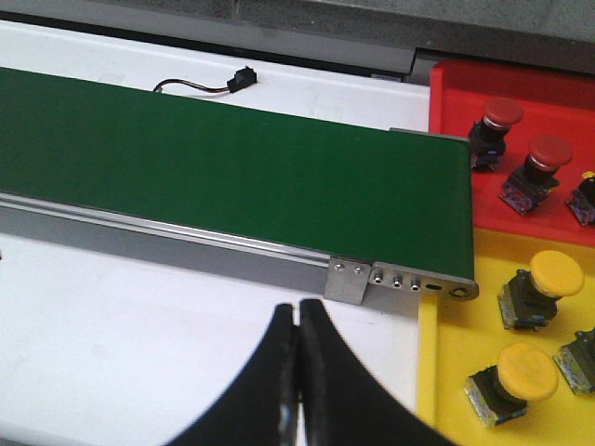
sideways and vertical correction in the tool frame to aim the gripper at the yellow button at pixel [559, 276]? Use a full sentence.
Move the gripper 19.1 cm to the right and 9.3 cm down.

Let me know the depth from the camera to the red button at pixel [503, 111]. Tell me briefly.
The red button at pixel [503, 111] sits about 44.7 cm away.

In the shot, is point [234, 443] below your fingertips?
Yes.

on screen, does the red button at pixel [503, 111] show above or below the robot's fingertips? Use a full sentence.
In the photo, the red button at pixel [503, 111] is above the robot's fingertips.

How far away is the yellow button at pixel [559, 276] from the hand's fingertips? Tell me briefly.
Distance is 29.6 cm.

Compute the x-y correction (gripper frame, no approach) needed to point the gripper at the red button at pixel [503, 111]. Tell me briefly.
That's 19.7 cm to the right and 0.6 cm up.

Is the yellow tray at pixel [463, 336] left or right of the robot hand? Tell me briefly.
Easy: right.

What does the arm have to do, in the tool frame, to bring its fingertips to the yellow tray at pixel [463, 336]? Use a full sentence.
It's 13.8 cm to the right, 16.5 cm down and 23.2 cm forward.

